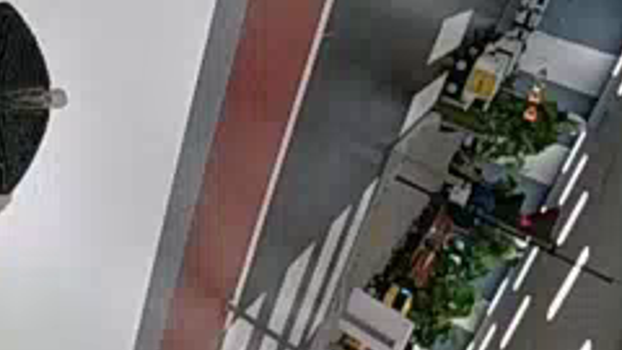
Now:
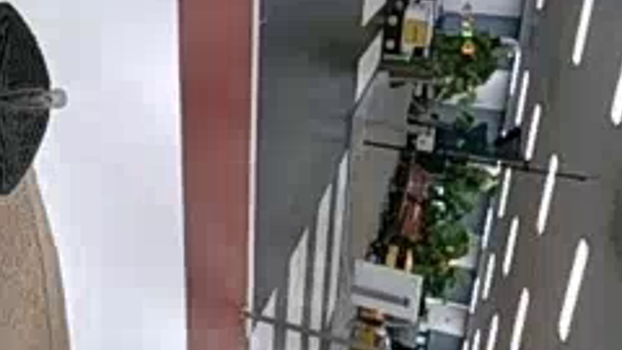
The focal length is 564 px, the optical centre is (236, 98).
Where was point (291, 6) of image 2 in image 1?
[361, 26]
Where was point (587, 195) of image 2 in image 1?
[607, 298]
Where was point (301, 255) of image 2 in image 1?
[302, 266]
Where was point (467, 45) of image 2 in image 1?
[531, 111]
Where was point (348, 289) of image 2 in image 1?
[338, 313]
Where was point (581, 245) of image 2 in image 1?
[586, 345]
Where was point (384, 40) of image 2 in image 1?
[447, 82]
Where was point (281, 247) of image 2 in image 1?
[283, 252]
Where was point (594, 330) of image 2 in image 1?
out of view
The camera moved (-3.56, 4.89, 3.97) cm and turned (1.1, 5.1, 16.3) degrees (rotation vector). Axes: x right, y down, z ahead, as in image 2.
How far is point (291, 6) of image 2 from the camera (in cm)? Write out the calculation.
Match in image 1: (361, 26)
Lens distortion: small
With the camera's turn undone = (361, 26) rotated by (-1.1, -5.1, -16.3) degrees = (286, 13)
Disparity in y = 13 - 6 = 7 px, too small to triangulate
Depth by eye ≈ 377.8 cm
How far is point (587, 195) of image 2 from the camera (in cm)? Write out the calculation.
Match in image 1: (607, 298)
Lens distortion: small
With the camera's turn undone = (607, 298) rotated by (-1.1, -5.1, -16.3) degrees = (581, 199)
Disparity in x = 581 - 587 = -6 px, too small to triangulate
Depth by eye ≈ 641.9 cm
